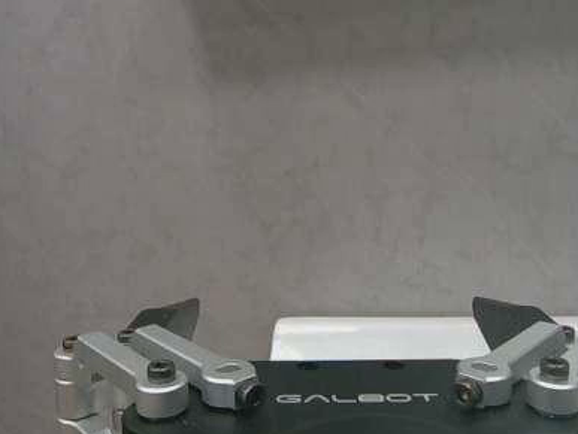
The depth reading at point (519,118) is 0.513 m.
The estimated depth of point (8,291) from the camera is 0.680 m.
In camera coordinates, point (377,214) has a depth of 0.562 m.
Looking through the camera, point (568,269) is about 0.537 m away.
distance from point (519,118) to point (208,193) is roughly 0.304 m
